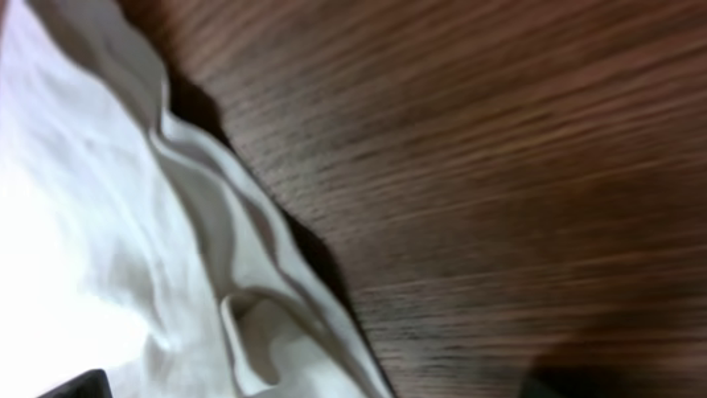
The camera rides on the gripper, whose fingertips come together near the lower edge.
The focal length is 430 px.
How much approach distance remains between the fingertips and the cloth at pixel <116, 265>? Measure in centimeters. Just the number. 5.3
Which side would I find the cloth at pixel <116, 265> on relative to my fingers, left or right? left
